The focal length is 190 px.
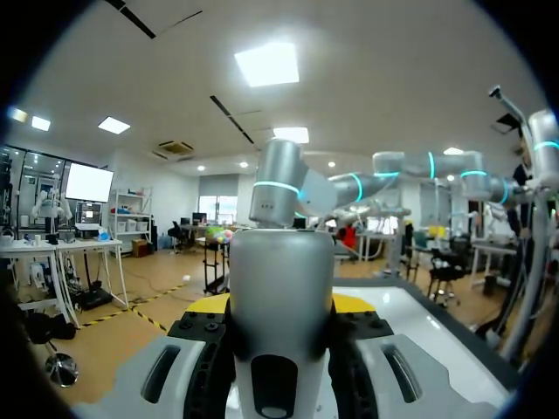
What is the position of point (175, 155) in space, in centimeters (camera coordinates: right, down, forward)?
(-280.3, -155.4, 400.8)

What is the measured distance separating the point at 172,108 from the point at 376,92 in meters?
2.884

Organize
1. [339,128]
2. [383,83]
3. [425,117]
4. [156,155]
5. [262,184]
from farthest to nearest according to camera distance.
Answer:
1. [156,155]
2. [339,128]
3. [425,117]
4. [383,83]
5. [262,184]

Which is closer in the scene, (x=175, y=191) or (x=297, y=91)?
(x=297, y=91)

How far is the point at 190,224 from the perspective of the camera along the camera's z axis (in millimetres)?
4944

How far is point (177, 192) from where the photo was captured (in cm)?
498.7

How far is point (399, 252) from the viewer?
1956 millimetres

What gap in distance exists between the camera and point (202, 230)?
477.5cm

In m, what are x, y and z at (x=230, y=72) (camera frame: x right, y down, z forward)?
(-0.608, -1.624, 1.569)

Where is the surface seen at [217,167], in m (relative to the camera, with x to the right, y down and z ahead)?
(-1.850, -1.373, 4.851)

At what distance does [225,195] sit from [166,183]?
187.8 cm

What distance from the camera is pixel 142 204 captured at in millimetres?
3925

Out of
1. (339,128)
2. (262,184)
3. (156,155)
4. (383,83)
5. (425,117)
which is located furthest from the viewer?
(156,155)

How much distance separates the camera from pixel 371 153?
145.00 inches

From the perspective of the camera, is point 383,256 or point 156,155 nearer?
point 156,155

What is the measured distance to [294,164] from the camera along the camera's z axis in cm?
37.9

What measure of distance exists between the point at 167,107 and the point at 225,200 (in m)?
3.474

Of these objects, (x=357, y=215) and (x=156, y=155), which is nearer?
(x=357, y=215)

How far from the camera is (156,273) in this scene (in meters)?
2.547

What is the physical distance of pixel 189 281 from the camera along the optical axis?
252.7cm

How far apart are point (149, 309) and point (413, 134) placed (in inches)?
183.90

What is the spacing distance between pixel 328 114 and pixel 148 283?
3.738m

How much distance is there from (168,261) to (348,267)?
3.965 metres
